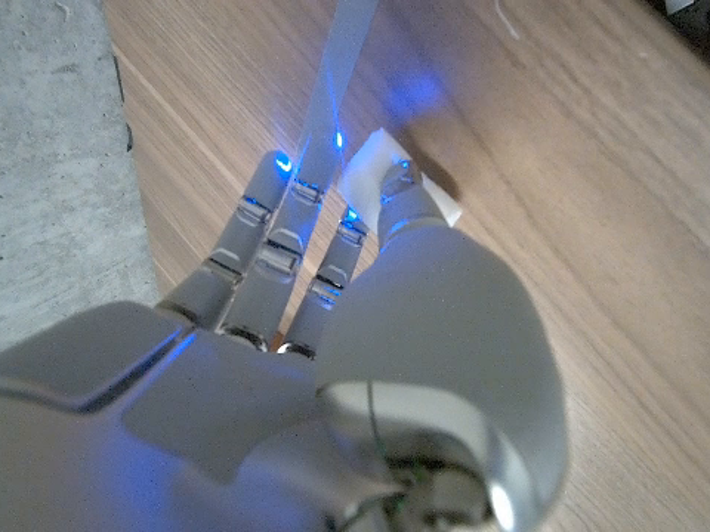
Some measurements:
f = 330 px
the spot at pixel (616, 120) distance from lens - 11.9 cm.
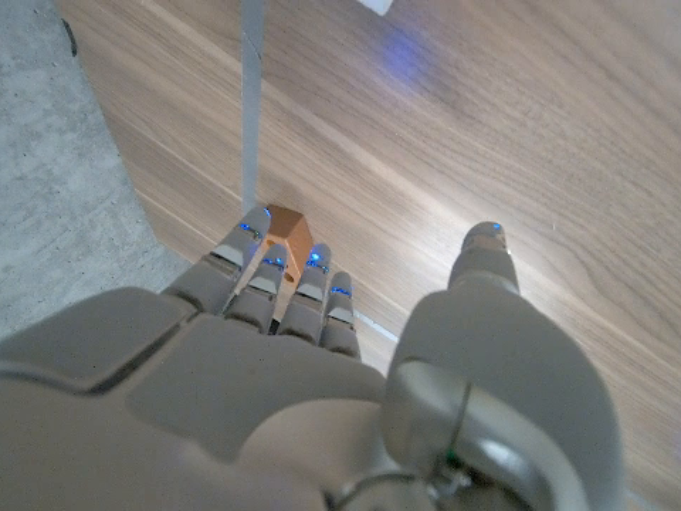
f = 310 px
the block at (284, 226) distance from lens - 38.6 cm.
